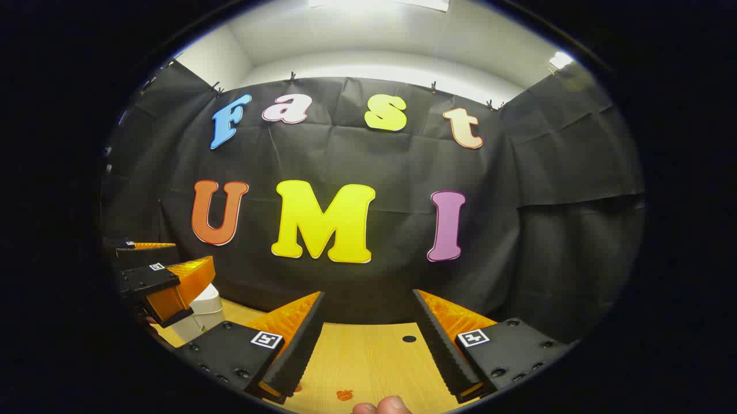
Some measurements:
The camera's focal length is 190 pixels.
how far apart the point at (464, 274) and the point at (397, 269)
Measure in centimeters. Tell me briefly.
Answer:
Just about 32.3 centimetres.
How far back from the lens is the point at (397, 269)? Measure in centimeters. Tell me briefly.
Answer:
Around 64.0 centimetres.
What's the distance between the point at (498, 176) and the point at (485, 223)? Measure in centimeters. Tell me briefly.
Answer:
Somewhere around 30.1 centimetres.
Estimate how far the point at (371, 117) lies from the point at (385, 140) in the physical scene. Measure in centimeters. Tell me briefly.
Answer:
Just about 16.6 centimetres.
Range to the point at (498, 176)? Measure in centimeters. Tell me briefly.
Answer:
Approximately 75.0 centimetres.
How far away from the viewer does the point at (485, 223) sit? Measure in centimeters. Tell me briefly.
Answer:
Maybe 70.1 centimetres.
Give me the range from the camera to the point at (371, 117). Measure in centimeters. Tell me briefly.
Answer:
74.8 centimetres from the camera.
